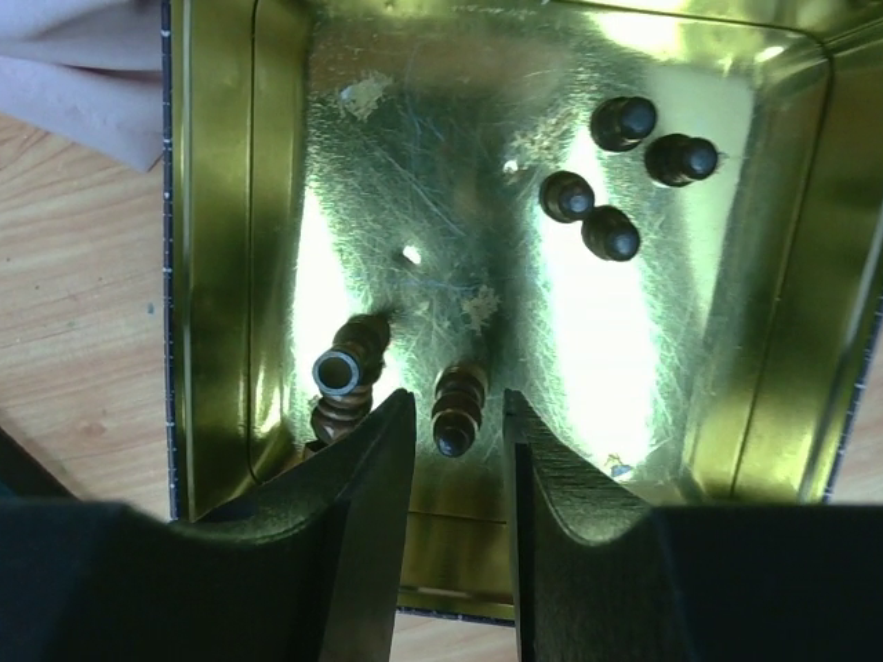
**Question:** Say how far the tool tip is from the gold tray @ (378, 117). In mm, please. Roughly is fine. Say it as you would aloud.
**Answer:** ninety-one millimetres

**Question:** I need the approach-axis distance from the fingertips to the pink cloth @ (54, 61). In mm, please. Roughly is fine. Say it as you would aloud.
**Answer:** sixty-five millimetres

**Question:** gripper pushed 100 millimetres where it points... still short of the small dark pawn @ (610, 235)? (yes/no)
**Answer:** no

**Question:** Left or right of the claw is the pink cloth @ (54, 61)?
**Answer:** left

